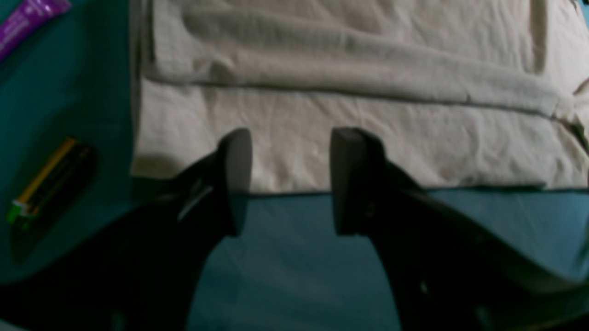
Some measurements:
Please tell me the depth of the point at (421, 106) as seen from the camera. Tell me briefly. 8.6 inches.
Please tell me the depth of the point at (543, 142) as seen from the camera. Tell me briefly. 11.0 inches.
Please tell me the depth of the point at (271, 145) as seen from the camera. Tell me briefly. 6.7 inches.
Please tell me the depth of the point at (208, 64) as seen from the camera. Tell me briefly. 5.7 inches.
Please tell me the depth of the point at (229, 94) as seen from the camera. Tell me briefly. 6.3 inches.
